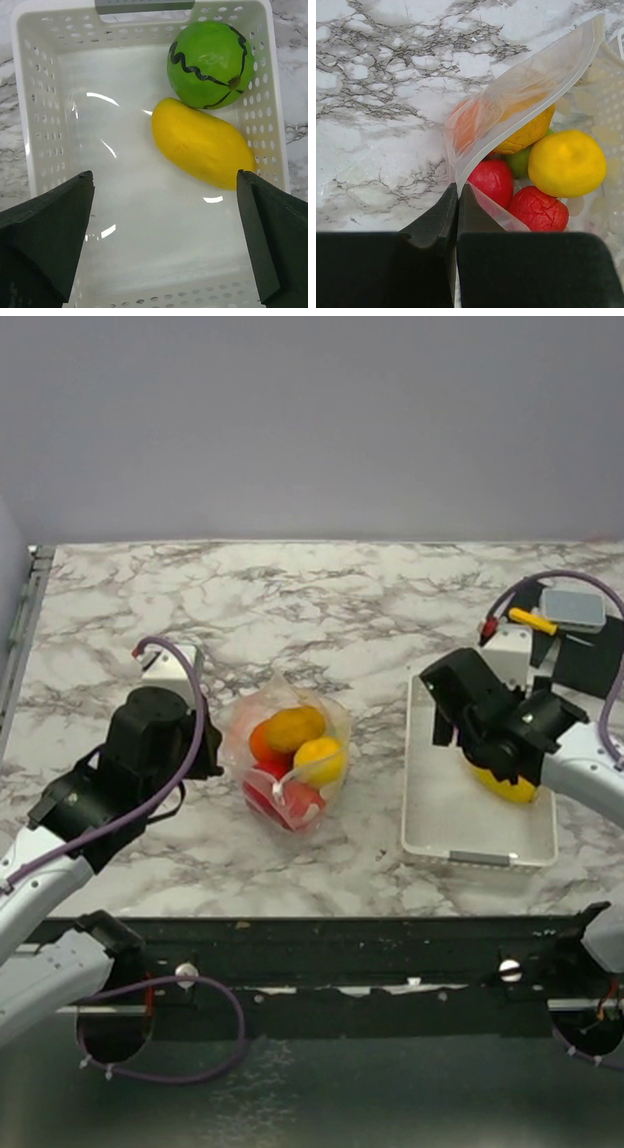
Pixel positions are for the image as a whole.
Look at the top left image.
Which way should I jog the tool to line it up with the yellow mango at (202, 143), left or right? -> right
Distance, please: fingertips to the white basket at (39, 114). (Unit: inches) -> 5.6
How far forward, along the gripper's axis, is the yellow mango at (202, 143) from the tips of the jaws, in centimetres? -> 8.0
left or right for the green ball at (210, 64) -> right
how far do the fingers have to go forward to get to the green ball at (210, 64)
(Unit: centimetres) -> 11.2
